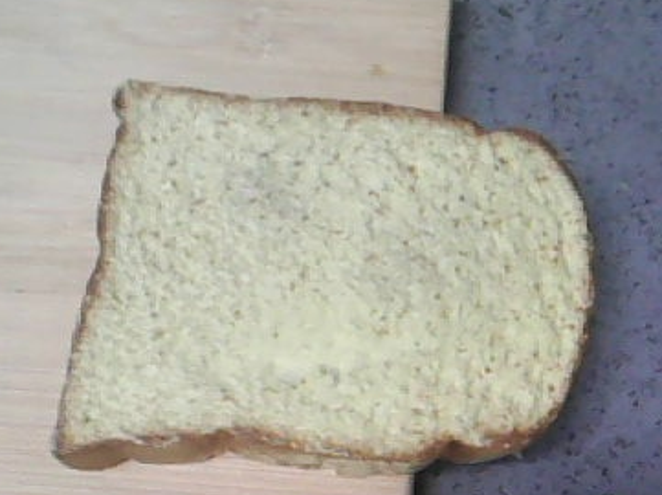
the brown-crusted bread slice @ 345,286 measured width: 14 cm.
